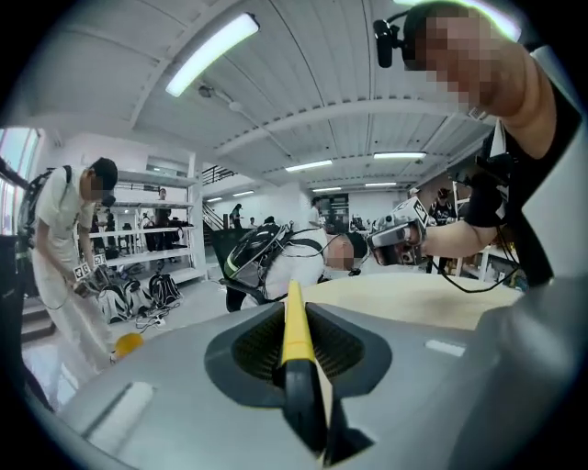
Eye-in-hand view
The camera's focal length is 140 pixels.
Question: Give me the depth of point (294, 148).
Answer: 3.12 m

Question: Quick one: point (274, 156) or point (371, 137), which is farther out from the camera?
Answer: point (274, 156)

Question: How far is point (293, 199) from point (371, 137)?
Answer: 3.26 m

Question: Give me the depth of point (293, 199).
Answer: 5.07 m

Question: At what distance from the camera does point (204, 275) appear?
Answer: 2.35 m

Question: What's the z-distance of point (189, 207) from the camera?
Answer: 2.39 m

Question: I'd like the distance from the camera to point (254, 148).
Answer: 2.95 m

